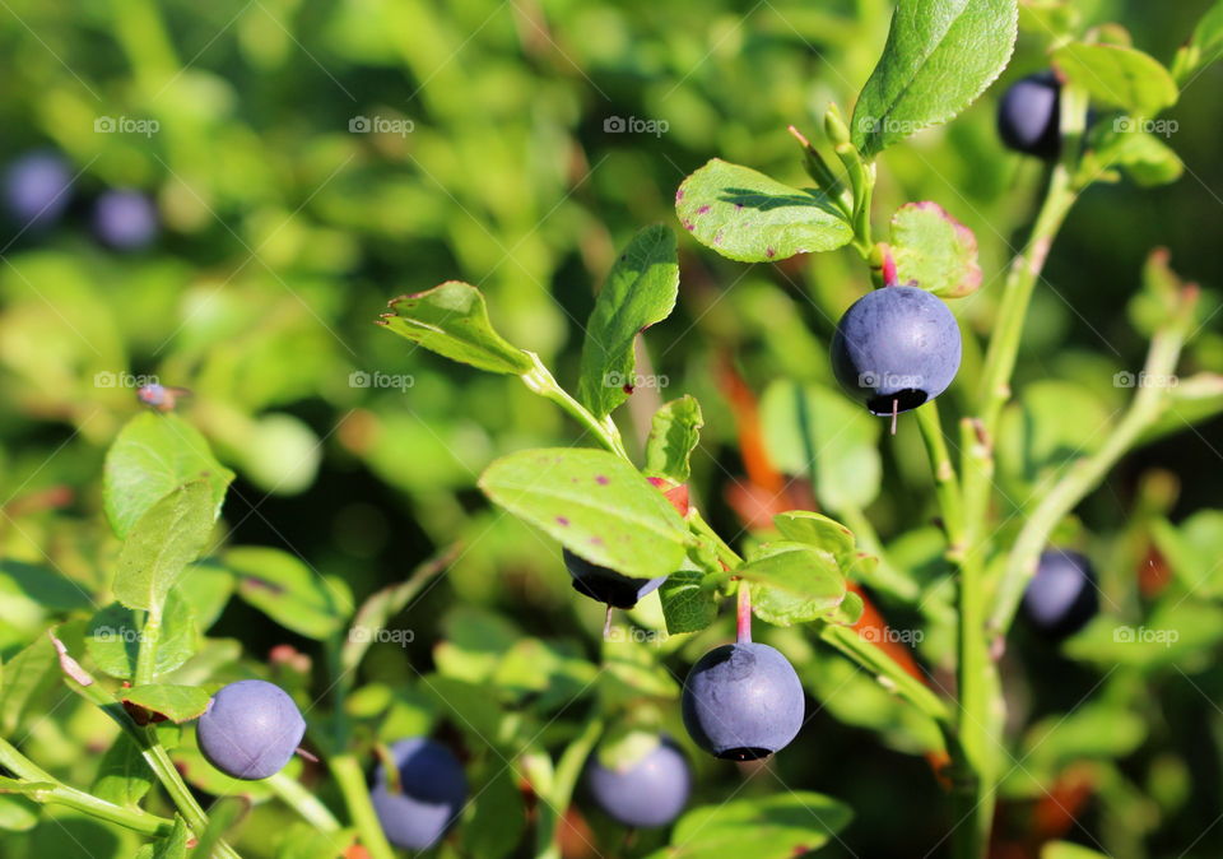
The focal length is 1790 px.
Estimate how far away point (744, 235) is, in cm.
10.7
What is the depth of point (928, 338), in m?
0.11
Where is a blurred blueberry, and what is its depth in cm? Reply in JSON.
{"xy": [419, 793], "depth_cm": 13.5}
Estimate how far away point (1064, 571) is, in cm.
14.9
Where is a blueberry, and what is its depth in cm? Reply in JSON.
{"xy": [896, 348], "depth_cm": 10.7}
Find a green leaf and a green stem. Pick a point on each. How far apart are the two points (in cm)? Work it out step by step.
Green leaf: pixel (591, 509), depth ≈ 9.7 cm
Green stem: pixel (1092, 467), depth ≈ 14.1 cm
Gap in the image plane ≈ 3.9 cm
Depth gap = 14.1 - 9.7 = 4.4 cm
Distance = sqrt(gap in the image plane^2 + depth gap^2) = sqrt(3.9^2 + 4.4^2) = 5.9 cm
